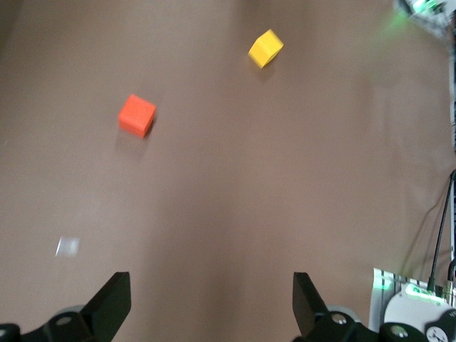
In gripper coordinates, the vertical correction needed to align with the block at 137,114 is 13.9 centimeters up.
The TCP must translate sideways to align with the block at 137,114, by 15.4 centimeters to the left.
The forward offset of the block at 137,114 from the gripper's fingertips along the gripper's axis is 33.3 centimeters.
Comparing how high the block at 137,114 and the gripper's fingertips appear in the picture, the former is higher.
